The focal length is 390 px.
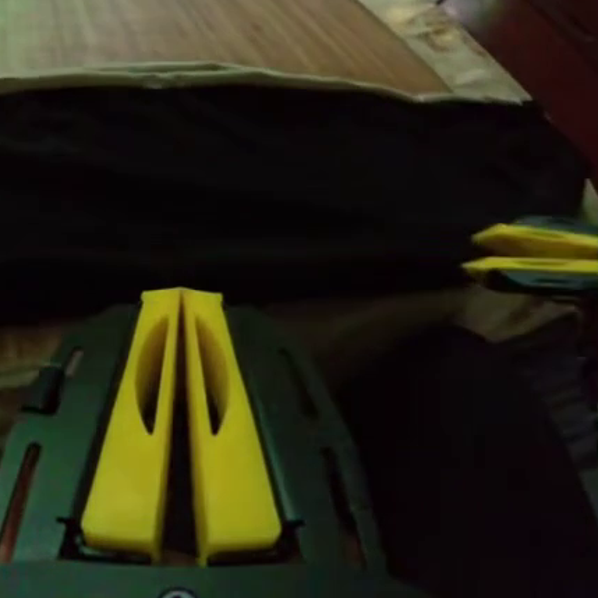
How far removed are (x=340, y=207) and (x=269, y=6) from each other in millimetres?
608

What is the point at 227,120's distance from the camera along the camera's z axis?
42.6cm

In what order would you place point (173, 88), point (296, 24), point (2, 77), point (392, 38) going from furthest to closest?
point (392, 38) > point (296, 24) > point (173, 88) > point (2, 77)

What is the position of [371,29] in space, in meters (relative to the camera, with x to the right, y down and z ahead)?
(0.231, -0.680, 0.901)

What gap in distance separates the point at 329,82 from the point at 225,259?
349 millimetres

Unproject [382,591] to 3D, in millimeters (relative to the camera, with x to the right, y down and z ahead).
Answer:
(17, 46, 54)

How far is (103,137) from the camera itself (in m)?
0.343

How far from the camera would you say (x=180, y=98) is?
1.352 feet

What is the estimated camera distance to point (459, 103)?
73.1 centimetres

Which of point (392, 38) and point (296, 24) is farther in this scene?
point (392, 38)

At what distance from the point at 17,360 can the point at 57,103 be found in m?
0.284

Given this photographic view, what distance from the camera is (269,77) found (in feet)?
1.565

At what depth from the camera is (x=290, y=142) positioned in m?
0.454

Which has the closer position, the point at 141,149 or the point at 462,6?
the point at 141,149

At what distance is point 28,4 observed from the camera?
1.434ft

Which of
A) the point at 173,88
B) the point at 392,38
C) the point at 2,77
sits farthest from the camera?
the point at 392,38

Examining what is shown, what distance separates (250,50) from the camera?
0.592m

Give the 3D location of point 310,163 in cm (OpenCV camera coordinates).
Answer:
(1.8, -15.6, 45.2)

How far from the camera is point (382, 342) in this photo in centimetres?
46.4

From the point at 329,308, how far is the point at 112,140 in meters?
0.278

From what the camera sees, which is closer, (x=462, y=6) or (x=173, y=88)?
(x=173, y=88)

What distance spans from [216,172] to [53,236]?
0.582 feet

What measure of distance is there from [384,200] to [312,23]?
1.852 ft
